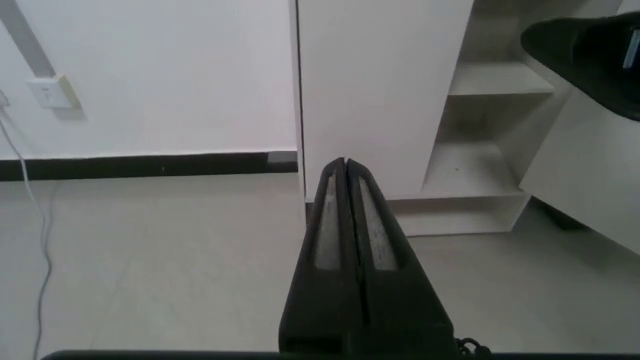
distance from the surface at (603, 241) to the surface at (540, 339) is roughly 33.4 cm
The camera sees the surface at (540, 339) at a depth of 57.3 cm.
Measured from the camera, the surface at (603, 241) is 73.2 cm away.
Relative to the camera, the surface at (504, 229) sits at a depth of 74.6 cm.
